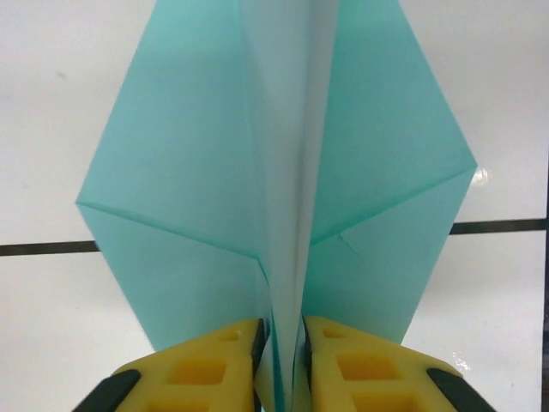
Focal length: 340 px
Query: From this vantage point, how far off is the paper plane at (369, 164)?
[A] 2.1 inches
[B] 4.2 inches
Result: B
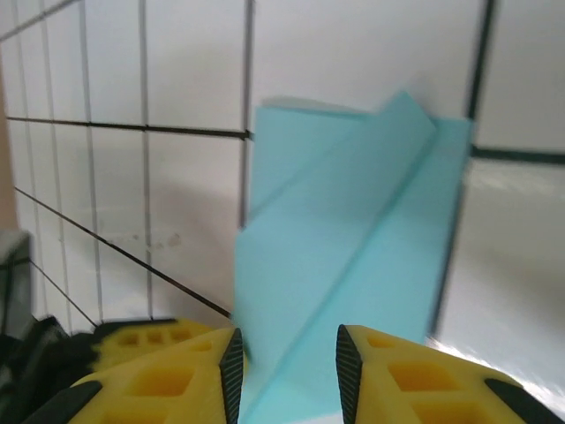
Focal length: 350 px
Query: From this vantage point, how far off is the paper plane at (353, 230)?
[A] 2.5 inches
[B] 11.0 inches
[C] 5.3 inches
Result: C
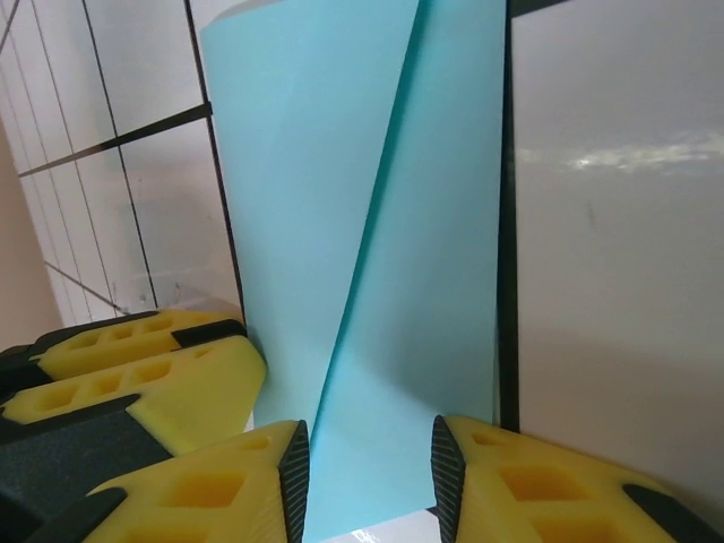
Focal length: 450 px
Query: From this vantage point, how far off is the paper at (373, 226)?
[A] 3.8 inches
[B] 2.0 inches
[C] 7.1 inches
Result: A
